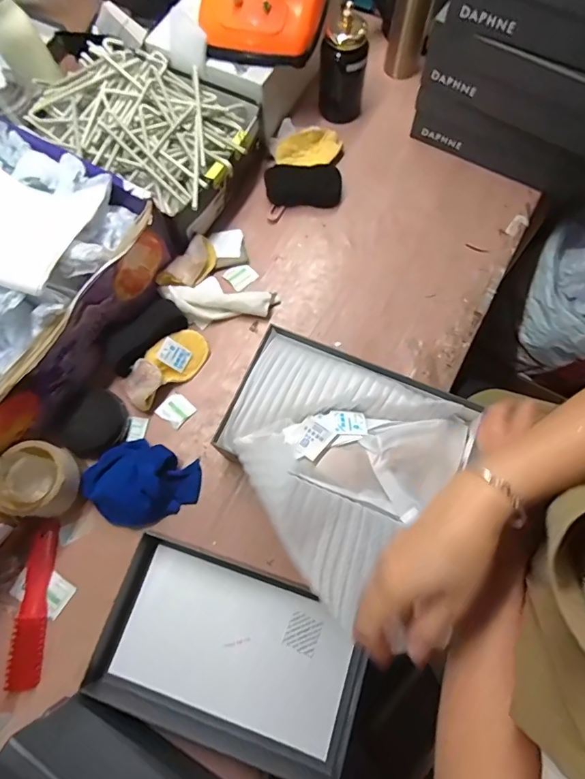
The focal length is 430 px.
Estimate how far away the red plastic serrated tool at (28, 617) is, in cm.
54.3
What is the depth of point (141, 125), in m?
0.651
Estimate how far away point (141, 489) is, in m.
0.551
